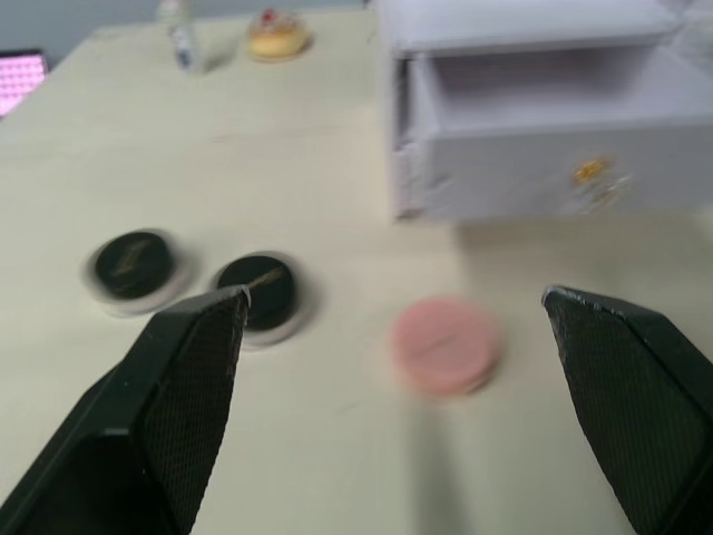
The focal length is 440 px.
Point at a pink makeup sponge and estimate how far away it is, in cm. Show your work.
Position in the image: (447, 340)
Edge pixels: (393, 346), (500, 346)
Span in the image = 500 − 393 = 107 px
Physical span ≈ 5.6 cm
Depth = focal length × physical span / span in the image = 440 × 5.6 / 107 = 23.0 cm
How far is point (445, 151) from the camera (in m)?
0.199
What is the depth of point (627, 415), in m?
0.070
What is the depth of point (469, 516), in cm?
18.3
